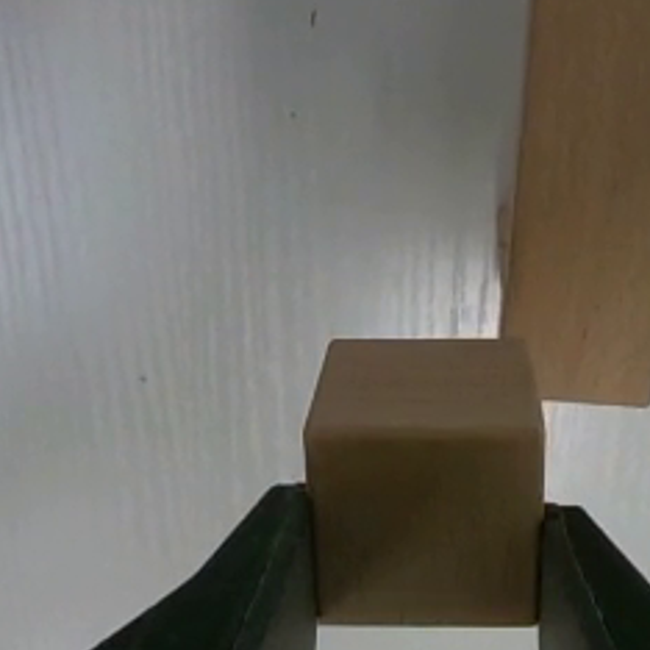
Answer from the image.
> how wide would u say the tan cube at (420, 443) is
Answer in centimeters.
2.9 cm
